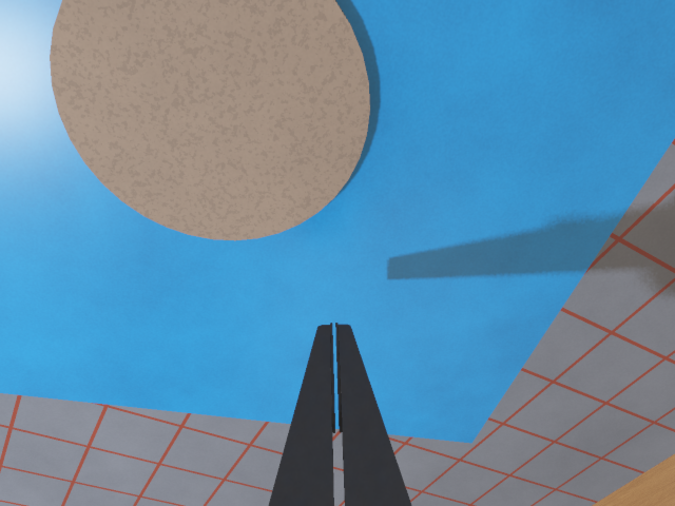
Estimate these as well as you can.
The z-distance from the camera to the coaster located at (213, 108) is 130mm.
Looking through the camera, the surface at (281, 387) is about 204mm away.
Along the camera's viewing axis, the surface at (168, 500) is 254mm out.
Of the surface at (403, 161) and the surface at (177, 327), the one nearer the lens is the surface at (403, 161).
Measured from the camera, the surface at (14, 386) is 196mm away.
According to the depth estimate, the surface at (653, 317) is 190mm from the camera.
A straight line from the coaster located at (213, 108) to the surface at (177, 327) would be 90mm long.
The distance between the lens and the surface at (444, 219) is 158mm.
